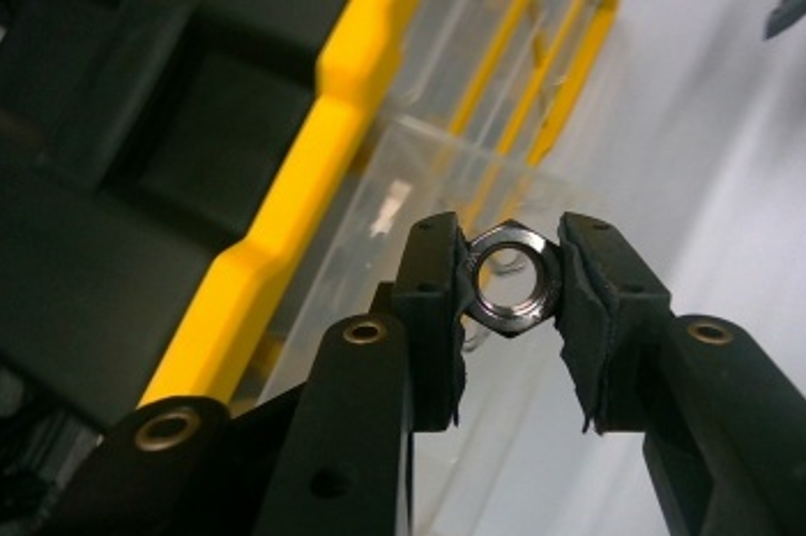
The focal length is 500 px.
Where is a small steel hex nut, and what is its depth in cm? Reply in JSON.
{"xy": [507, 318], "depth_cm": 9.7}
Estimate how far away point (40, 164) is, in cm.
16.7
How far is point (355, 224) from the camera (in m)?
0.17
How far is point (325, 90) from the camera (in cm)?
15.8
